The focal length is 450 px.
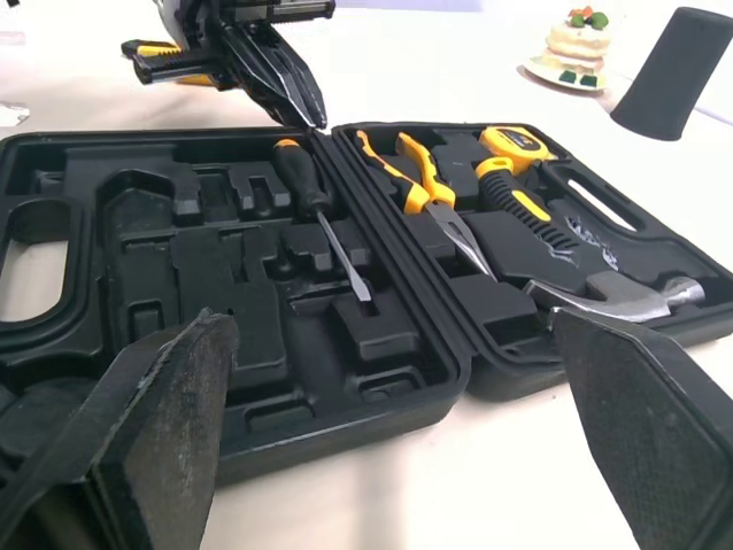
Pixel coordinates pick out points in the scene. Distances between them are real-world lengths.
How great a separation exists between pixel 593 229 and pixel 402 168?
0.136 metres

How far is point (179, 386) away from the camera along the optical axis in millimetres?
69

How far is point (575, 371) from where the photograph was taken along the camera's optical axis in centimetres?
9.2

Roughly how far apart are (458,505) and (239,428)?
8.9cm

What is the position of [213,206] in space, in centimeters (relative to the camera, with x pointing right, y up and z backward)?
(-8.9, 4.0, -26.3)

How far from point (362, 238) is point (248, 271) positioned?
0.063m

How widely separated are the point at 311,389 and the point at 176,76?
222 mm

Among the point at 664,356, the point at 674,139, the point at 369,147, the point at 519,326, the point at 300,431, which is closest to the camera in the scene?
the point at 664,356

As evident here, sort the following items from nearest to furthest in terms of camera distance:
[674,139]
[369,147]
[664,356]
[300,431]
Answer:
[664,356] → [300,431] → [369,147] → [674,139]

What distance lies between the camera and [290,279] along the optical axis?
0.229m

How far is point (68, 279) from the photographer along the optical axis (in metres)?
0.186

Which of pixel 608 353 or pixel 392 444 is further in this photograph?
pixel 392 444

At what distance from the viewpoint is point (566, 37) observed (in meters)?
0.599

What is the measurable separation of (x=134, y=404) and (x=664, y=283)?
30.3 centimetres

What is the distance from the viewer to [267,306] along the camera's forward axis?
20.0cm

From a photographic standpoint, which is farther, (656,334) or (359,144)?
(359,144)

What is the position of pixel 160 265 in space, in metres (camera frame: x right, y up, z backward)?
(-0.099, 0.005, -0.218)

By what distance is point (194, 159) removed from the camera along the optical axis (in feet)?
0.948

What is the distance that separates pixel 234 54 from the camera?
0.884 ft

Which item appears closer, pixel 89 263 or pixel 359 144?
pixel 89 263

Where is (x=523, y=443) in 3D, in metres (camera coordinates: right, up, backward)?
(0.068, -0.073, -0.196)

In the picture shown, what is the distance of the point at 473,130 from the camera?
1.247ft

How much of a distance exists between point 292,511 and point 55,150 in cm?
23.9
